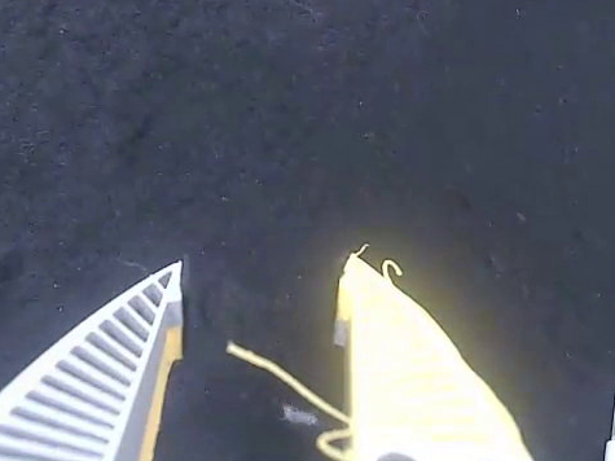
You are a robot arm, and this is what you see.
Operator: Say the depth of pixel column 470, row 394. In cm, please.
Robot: The camera is 9.5 centimeters from pixel column 470, row 394.
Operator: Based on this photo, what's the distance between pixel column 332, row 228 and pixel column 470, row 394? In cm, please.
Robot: Somewhere around 15.4 centimeters.
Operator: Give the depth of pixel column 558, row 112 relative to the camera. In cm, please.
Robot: Roughly 30.7 centimeters from the viewpoint.
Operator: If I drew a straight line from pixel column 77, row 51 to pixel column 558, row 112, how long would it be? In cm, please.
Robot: Looks like 23.3 centimeters.
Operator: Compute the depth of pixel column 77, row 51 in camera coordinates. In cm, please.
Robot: The depth is 22.6 centimeters.
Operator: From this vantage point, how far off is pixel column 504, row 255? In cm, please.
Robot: 27.3 centimeters, roughly.
